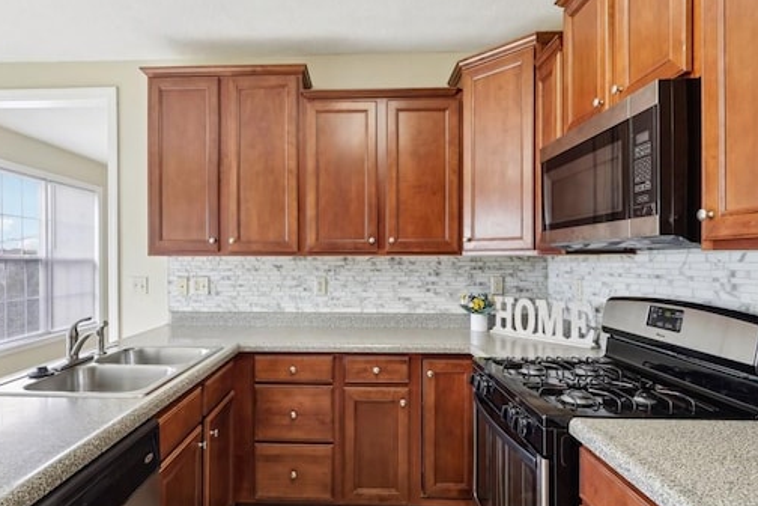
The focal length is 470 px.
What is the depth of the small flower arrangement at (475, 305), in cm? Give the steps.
Opposite edges: (460, 303), (493, 303)
Physical span ≈ 18.5 cm
Span in the image = 493 - 460 = 33 px
Distance = focal length × physical span / span in the image = 470 × 18.5 / 33 = 263.5 cm
